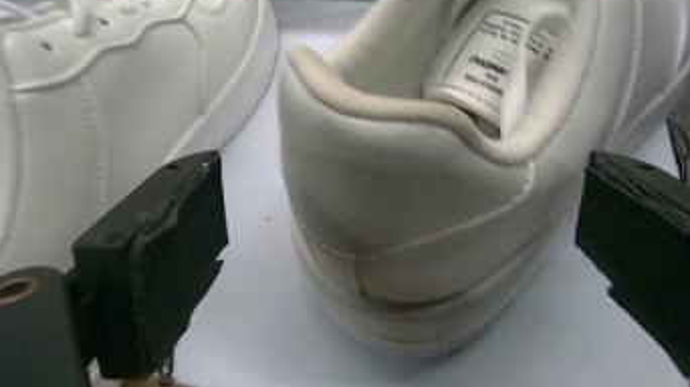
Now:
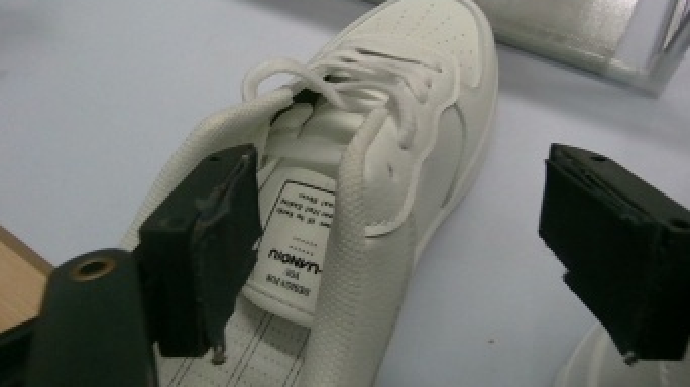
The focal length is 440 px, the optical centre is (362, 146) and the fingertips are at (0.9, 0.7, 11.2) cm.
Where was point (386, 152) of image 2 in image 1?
[49, 35]
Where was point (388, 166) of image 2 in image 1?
[42, 42]
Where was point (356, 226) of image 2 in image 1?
out of view
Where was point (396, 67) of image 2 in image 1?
out of view
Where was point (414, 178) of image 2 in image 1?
[88, 56]
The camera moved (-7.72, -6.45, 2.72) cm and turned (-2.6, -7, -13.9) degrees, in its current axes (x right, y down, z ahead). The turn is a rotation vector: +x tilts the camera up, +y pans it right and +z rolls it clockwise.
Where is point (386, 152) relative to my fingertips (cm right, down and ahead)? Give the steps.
Match in image 1: (49, 35)
Lens distortion: small
Without the rotation = (49, 35) rotated by (2.6, 7, 13.9) degrees = (154, -40)
Parallax in x = 154 − 386 = -232 px
Pixels from centre = 154 − 362 = -208 px
Depth = (focal length × move right − pixels from centre × move ahead) ÷ parallax = (440 × (-7.72) − (-208) × 2.72) ÷ (-232) = (-3396.8 − (-565.76)) ÷ (-232) = -2831.04 ÷ (-232) = 12.2 cm
Right of the camera = (x − centre x) × depth ÷ focal length = (386 − 362) × 12.2 ÷ 440 = 0.7 cm
Down from the camera = (y − centre y) × depth ÷ focal length = (152 − 146) × 12.2 ÷ 440 = 0.2 cm
From the fingertips = (right, down, depth) − fingertips = (0.7, 0.2, 12.2) − (0.9, 0.7, 11.2) = (-0.2, -0.5, 1.0) cm
Between the fingers? maybe
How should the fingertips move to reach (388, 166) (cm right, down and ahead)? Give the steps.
Match in image 1: (42, 42)
Lens distortion: small
Without the rotation = (42, 42) rotated by (2.6, 7, 13.9) degrees = (147, -35)
Parallax in x = 147 − 388 = -241 px
Pixels from centre = 147 − 362 = -215 px
Depth = (focal length × move right − pixels from centre × move ahead) ÷ parallax = (440 × (-7.72) − (-215) × 2.72) ÷ (-241) = (-3396.8 − (-584.8)) ÷ (-241) = -2812 ÷ (-241) = 11.7 cm
Right of the camera = (x − centre x) × depth ÷ focal length = (388 − 362) × 11.7 ÷ 440 = 0.7 cm
Down from the camera = (y − centre y) × depth ÷ focal length = (166 − 146) × 11.7 ÷ 440 = 0.5 cm
From the fingertips = (right, down, depth) − fingertips = (0.7, 0.5, 11.7) − (0.9, 0.7, 11.2) = (-0.2, -0.2, 0.5) cm
Between the fingers? yes
